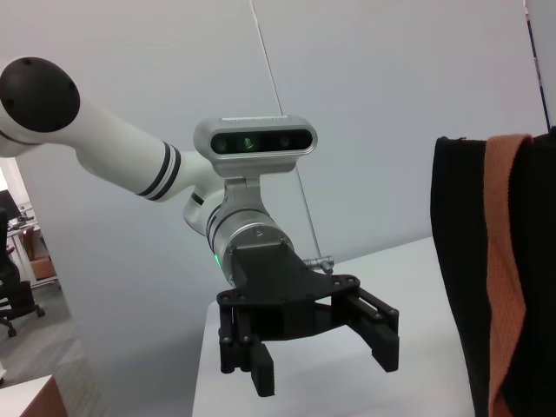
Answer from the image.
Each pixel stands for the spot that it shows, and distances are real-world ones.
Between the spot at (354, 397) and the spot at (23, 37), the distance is 66 cm.
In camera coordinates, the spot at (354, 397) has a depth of 45 cm.
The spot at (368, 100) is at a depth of 81 cm.
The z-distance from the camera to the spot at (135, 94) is 78 cm.
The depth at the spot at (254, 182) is 47 cm.
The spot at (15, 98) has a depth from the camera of 39 cm.
